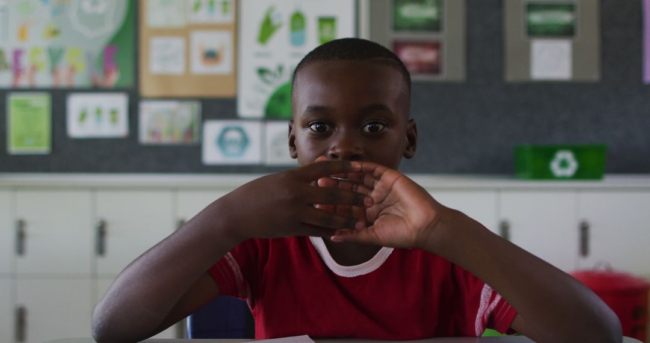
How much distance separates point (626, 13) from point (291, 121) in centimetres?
210

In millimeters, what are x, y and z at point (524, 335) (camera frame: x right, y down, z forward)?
(279, 229, 769)

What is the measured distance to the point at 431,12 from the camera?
2.40 m

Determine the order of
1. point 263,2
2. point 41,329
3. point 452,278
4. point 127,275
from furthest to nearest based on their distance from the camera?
point 263,2
point 41,329
point 452,278
point 127,275

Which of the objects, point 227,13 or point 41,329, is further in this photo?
point 227,13

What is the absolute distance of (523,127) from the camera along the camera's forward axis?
2408 mm

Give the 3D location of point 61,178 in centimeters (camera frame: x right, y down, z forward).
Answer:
(-100, 3, 210)

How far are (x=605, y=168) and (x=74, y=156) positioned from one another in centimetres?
232

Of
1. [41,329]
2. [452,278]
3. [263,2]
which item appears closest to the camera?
[452,278]

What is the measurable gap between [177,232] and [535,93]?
2059 millimetres

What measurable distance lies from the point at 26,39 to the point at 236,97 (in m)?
0.91

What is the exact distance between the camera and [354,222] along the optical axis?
2.48 ft

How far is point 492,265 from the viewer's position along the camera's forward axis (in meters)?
0.70

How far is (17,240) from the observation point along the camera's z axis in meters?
1.97

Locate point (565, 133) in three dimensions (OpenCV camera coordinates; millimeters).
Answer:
(1054, -165, 2410)

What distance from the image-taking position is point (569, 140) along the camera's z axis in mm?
2410

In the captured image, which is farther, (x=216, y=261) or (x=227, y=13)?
(x=227, y=13)

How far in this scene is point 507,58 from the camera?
2.41 meters

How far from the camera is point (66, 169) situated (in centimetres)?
239

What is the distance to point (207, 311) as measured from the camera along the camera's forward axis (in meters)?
0.98

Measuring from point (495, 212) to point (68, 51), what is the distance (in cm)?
187

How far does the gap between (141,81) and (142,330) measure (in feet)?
6.03
